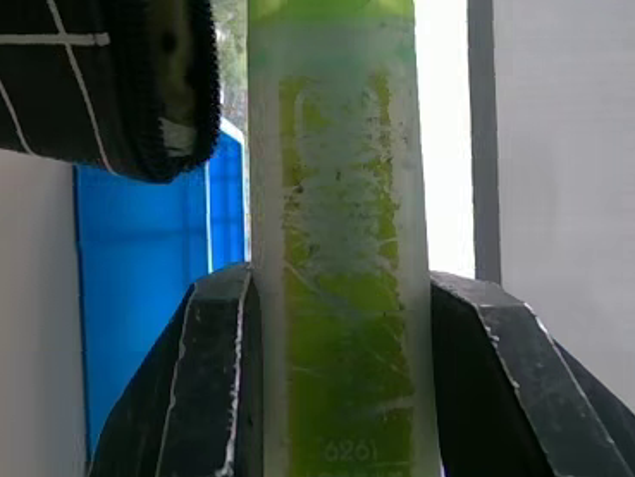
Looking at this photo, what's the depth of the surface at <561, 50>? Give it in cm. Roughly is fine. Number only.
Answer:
87
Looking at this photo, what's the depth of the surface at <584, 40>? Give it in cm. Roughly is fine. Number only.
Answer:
87
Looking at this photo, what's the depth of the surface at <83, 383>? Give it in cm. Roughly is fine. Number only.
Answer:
39
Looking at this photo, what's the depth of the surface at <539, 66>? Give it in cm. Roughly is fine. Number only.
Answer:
87
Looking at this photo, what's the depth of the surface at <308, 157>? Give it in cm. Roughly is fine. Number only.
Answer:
9
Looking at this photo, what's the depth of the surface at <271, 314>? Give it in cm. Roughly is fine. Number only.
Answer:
9
